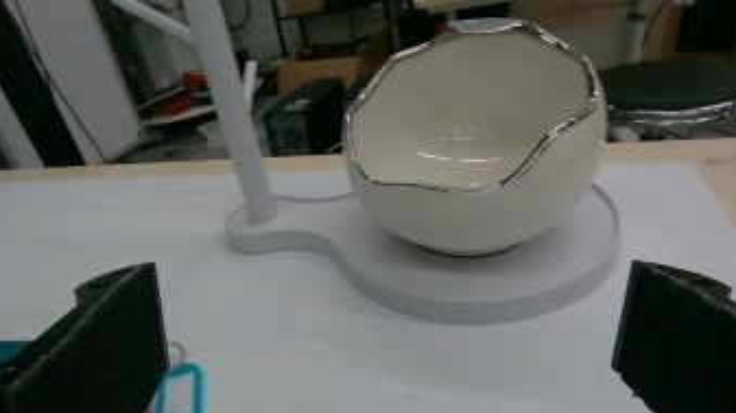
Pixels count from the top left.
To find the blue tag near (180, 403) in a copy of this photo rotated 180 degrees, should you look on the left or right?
right
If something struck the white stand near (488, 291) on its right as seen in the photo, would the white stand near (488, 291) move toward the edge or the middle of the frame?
the middle
